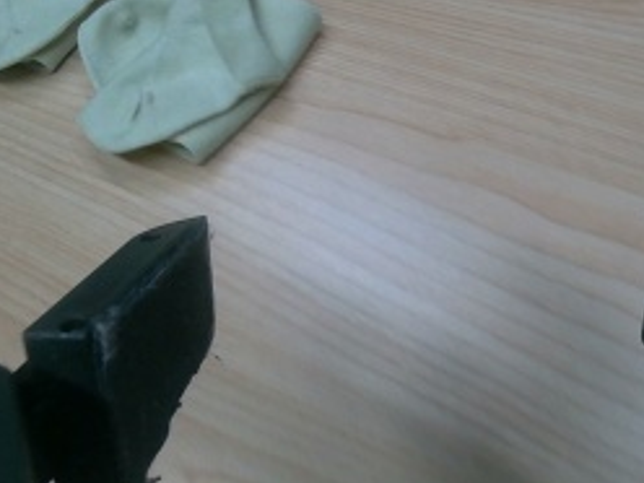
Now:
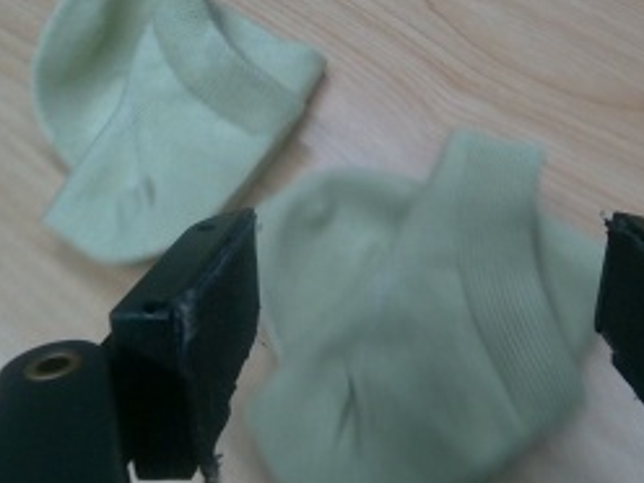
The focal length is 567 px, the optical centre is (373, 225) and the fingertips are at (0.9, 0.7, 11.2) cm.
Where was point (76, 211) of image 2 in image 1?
out of view
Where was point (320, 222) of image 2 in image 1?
[128, 27]
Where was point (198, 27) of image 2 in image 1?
out of view
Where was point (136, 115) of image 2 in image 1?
out of view
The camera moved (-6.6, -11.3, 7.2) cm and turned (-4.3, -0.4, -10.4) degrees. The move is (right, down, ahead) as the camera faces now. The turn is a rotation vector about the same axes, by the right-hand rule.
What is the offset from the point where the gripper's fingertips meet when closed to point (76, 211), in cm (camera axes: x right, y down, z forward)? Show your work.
Same point in image 1: out of view, so can't triangulate
Depth: about 15.2 cm
Right of the camera = (x - centre x) * depth / focal length = (76 - 373) * 15.2 / 567 = -8.0 cm
Down from the camera = (y - centre y) * depth / focal length = (211 - 225) * 15.2 / 567 = -0.4 cm
From the fingertips = (right, down, depth) - fingertips = (-8.0, -0.4, 15.2) - (0.9, 0.7, 11.2) = (-8.9, -1.1, 4.0) cm
If I closed now, would that point be between the fingertips? no
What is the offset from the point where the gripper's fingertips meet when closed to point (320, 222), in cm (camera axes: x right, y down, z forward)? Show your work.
Same point in image 1: (128, 27)
Lens distortion: small
With the camera's turn undone = (128, 27) rotated by (4.3, 0.4, 10.4) degrees = (170, -64)
Disparity in y = -64 - 222 = -286 px
Pixels from centre = -64 - 225 = -289 px
Depth = (focal length * move down - pixels from centre * move ahead) / disparity = (567 * (-11.3) - (-289) * 7.2) / (-286) = (-6407.1 - (-2080.8)) / (-286) = -4326.3 / (-286) = 15.1 cm
Right of the camera = (x - centre x) * depth / focal length = (320 - 373) * 15.1 / 567 = -1.4 cm
Down from the camera = (y - centre y) * depth / focal length = (222 - 225) * 15.1 / 567 = -0.1 cm
From the fingertips = (right, down, depth) - fingertips = (-1.4, -0.1, 15.1) - (0.9, 0.7, 11.2) = (-2.3, -0.8, 3.9) cm
If I closed now, would that point be between the fingertips? no
